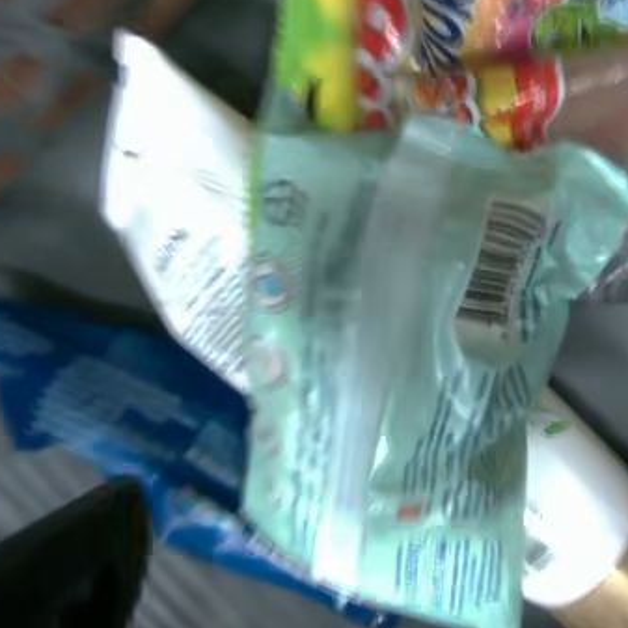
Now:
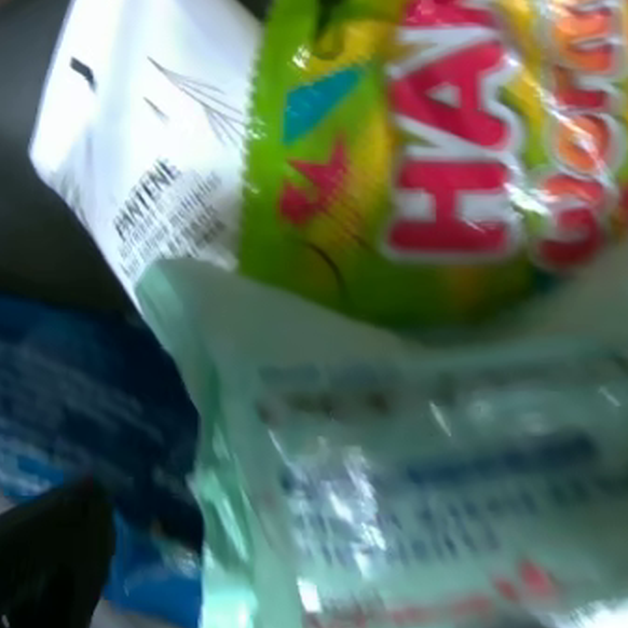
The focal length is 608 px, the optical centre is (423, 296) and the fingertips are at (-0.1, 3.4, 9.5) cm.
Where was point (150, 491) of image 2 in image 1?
[183, 463]
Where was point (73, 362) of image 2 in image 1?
[133, 370]
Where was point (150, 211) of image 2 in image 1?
[172, 262]
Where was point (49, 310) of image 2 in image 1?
[118, 331]
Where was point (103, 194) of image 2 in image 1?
[143, 250]
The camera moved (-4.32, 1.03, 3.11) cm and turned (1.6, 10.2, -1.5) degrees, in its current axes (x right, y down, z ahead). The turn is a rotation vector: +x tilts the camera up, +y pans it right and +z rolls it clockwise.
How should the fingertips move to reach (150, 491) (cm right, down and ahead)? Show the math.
Same point in image 1: (183, 463)
Lens distortion: small
With the camera's turn undone = (183, 463) rotated by (-1.6, -10.2, 1.5) degrees = (39, 490)
Shift in x = 39 − 150 = -111 px
Pixels from centre = 39 − 423 = -384 px
Depth = (focal length × move right − pixels from centre × move ahead) / shift = (608 × (-4.32) − (-384) × 3.11) / (-111) = (-2626.56 − (-1194.24)) / (-111) = -1432.32 / (-111) = 12.9 cm
Right of the camera = (x − centre x) × depth / focal length = (150 − 423) × 12.9 / 608 = -5.8 cm
Down from the camera = (y − centre y) × depth / focal length = (491 − 296) × 12.9 / 608 = 4.1 cm
Offset = (right, down, depth) − fingertips = (-5.8, 4.1, 12.9) − (-0.1, 3.4, 9.5) = (-5.7, 0.7, 3.4) cm
Between the fingers? no
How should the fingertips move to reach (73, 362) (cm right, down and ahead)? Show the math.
Same point in image 1: (133, 370)
Lens distortion: small
With the camera's turn undone = (133, 370) rotated by (-1.6, -10.2, 1.5) degrees = (-18, 387)
Shift in x = -18 − 73 = -91 px
Pixels from centre = -18 − 423 = -441 px
Depth = (focal length × move right − pixels from centre × move ahead) / shift = (608 × (-4.32) − (-441) × 3.11) / (-91) = (-2626.56 − (-1371.51)) / (-91) = -1255.05 / (-91) = 13.8 cm
Right of the camera = (x − centre x) × depth / focal length = (73 − 423) × 13.8 / 608 = -7.9 cm
Down from the camera = (y − centre y) × depth / focal length = (362 − 296) × 13.8 / 608 = 1.5 cm
Offset = (right, down, depth) − fingertips = (-7.9, 1.5, 13.8) − (-0.1, 3.4, 9.5) = (-7.8, -1.9, 4.3) cm
Between the fingers? no
